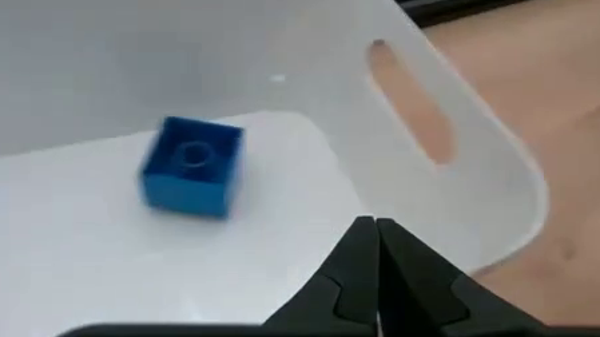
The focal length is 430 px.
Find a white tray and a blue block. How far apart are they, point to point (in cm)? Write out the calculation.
White tray: at (70, 44), depth ≈ 17.2 cm
Blue block: at (189, 173), depth ≈ 17.1 cm
Difference across the image ≈ 7.1 cm
Depth difference = 17.2 − 17.1 = 0.1 cm
Straight-line distance = √(difference across the image² + depth difference²) = √(7.1² + 0.1²) = 7.1 cm
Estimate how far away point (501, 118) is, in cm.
25.2
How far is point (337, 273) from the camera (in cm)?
7.4
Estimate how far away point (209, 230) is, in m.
0.18
